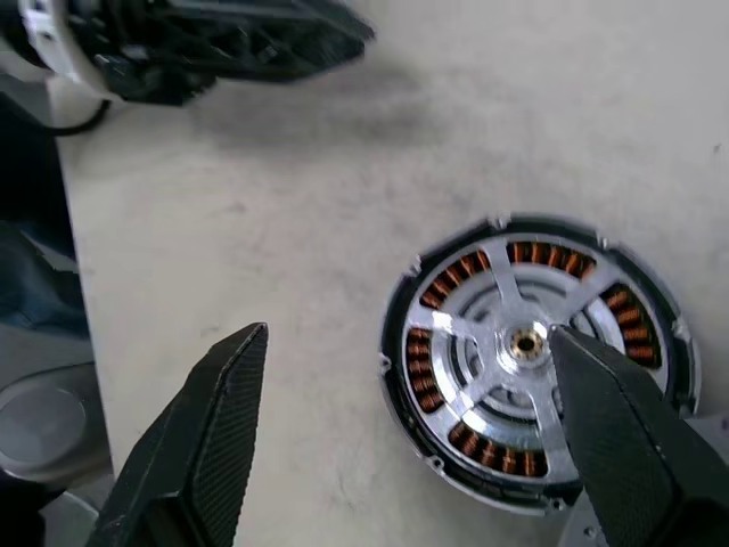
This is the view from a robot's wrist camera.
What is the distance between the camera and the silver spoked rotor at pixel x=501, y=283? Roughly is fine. Estimated at 6 inches.
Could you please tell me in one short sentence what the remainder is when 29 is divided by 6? The remainder is 5.
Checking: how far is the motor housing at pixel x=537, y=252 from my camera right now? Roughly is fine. Estimated at 6 inches.
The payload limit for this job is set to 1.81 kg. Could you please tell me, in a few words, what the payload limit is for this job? 1.81 kg
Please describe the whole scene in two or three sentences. A round metal part with silver spokes and copper-coloured windings rests on a pale, slightly marked surface. Two dark, ridged gripper fingers reach in from the bottom of the view. Another dark gripper-like device appears blurred at the upper left.
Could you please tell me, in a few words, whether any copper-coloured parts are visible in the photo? Yes, there are.
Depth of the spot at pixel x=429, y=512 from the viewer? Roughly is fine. Roughly 5 inches from the viewpoint.
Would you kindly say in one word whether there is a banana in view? No
